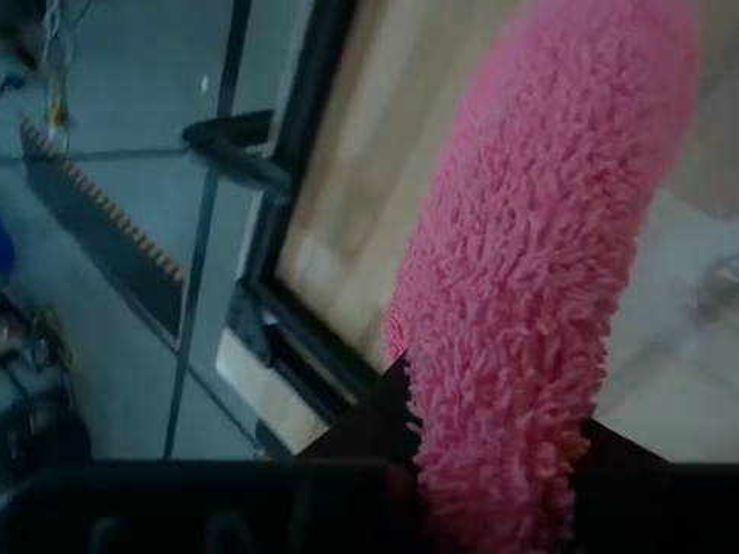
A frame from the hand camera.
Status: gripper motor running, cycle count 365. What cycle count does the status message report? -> 365
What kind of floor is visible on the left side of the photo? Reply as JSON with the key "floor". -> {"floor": "large tiles with dark lines between them"}
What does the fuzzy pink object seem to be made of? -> Soft, shaggy fabric
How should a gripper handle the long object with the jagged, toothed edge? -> Carefully, avoiding the teeth
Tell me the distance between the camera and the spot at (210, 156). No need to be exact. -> Roughly 13 inches.
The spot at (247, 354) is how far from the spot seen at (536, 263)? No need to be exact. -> Roughly 16 inches.
